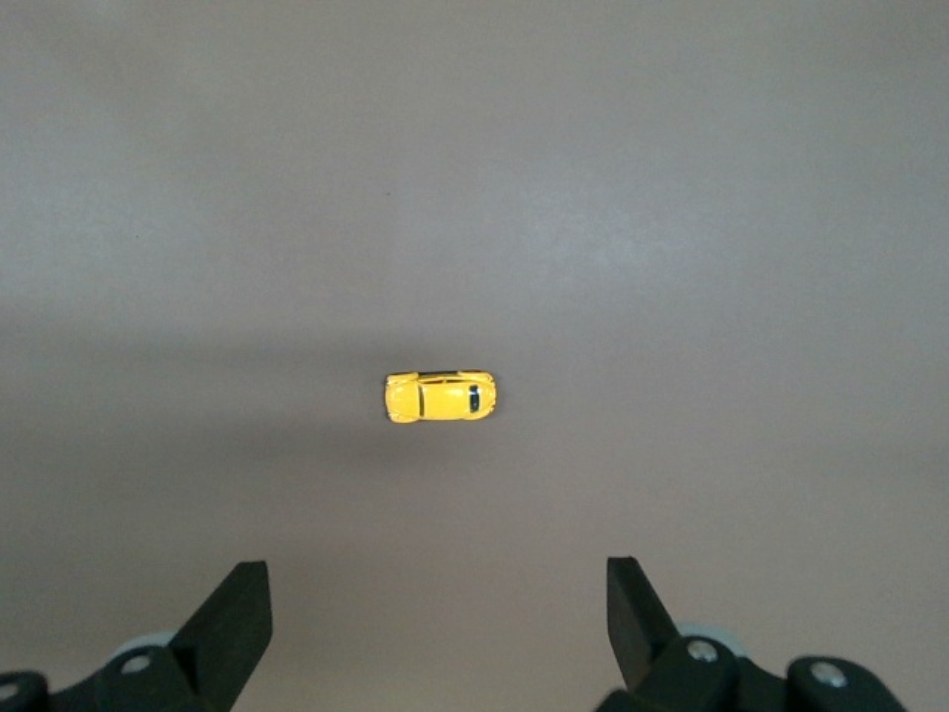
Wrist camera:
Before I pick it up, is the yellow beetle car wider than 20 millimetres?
Yes.
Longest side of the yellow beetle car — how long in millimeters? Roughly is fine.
About 101 millimetres, I think.
